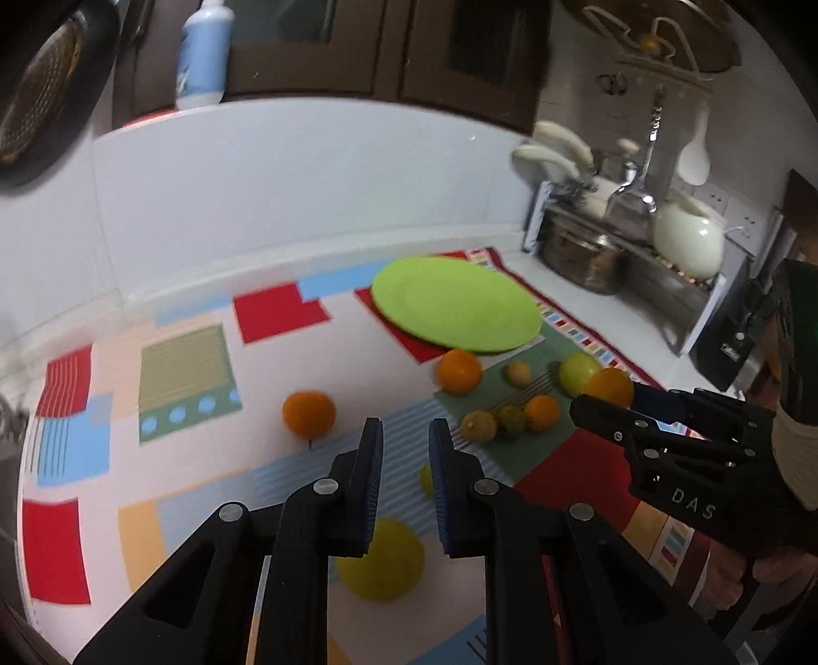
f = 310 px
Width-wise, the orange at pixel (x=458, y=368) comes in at 0.04 metres.
